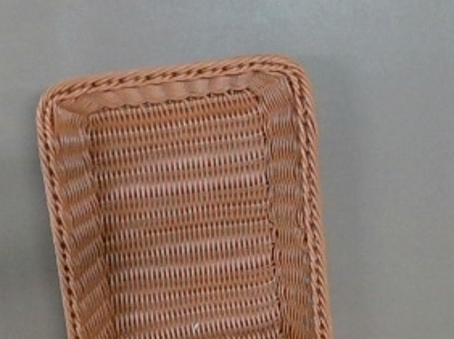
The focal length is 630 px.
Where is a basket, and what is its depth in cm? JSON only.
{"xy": [182, 182], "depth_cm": 58.7}
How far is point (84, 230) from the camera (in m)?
0.571
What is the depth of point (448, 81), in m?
0.570
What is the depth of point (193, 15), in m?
0.565
